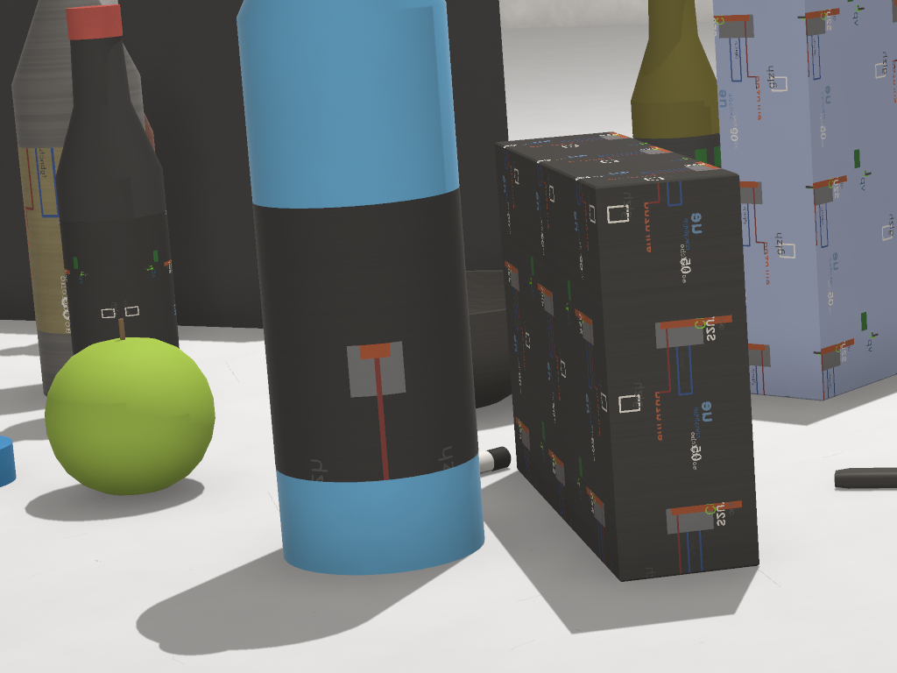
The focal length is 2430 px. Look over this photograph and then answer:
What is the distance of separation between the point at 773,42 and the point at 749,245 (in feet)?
0.361

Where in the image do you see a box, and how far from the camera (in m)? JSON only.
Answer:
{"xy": [631, 350], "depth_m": 0.960}

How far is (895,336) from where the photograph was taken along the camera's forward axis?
133.3 centimetres

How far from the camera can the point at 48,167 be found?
55.69 inches

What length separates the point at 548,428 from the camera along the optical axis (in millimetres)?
1090

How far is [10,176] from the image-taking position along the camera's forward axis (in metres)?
1.729

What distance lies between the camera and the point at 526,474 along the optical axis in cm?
115.7

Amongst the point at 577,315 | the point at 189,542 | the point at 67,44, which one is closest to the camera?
the point at 577,315

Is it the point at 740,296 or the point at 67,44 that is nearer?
the point at 740,296

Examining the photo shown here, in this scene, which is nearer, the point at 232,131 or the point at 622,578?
the point at 622,578

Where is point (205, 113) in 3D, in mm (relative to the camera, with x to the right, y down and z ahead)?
(-163, -150, 1630)

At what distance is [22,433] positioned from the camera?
1.354m

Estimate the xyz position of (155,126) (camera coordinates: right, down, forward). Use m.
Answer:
(-0.200, -0.143, 1.654)

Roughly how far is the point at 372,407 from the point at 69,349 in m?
0.473

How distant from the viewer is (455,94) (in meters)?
1.705

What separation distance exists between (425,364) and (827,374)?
13.75 inches

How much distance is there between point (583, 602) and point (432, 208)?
0.175 meters

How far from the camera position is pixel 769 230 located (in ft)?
4.220
